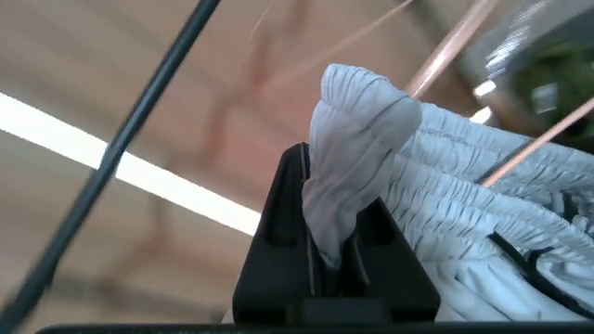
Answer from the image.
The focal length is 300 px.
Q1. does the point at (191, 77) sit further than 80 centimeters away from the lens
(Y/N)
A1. N.

